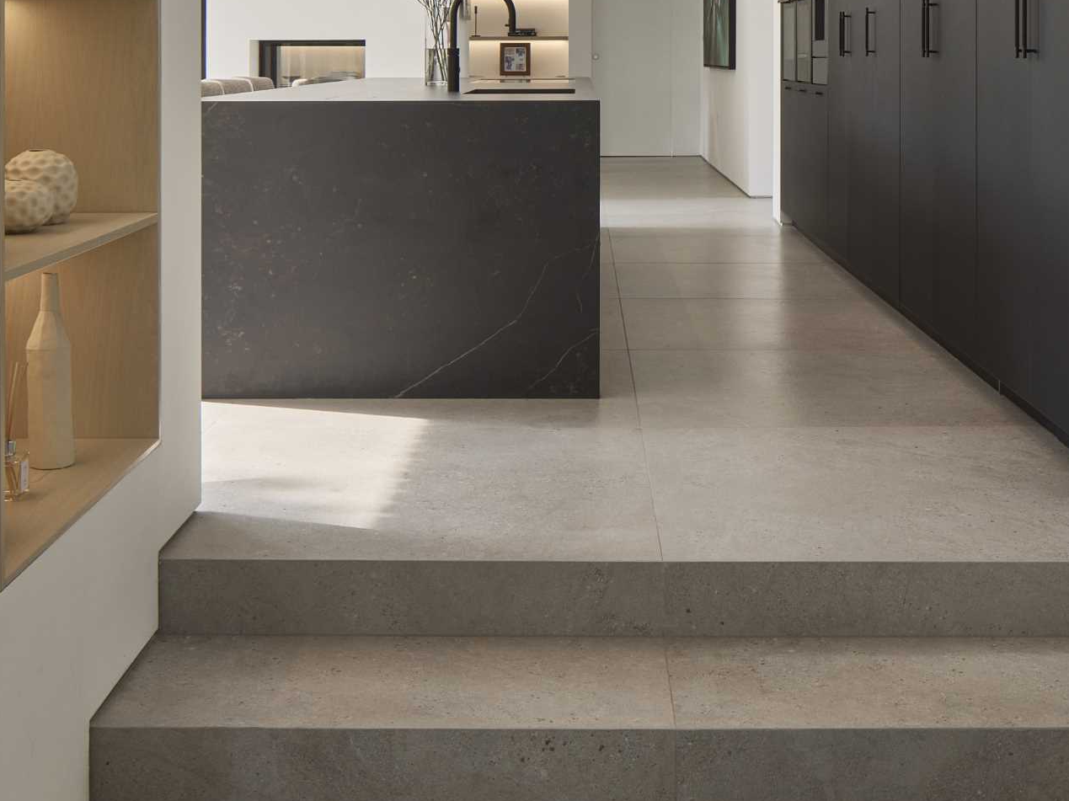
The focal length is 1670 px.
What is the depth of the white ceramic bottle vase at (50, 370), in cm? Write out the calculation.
Opposite edges: (43, 274), (53, 471)
Real span ≈ 35.9 cm
Apparent span = √((53 − 43)² + (471 − 274)²) = 197 px
Distance from the camera = focal length × real span / apparent span = 1670 × 35.9 / 197 = 304.3 cm
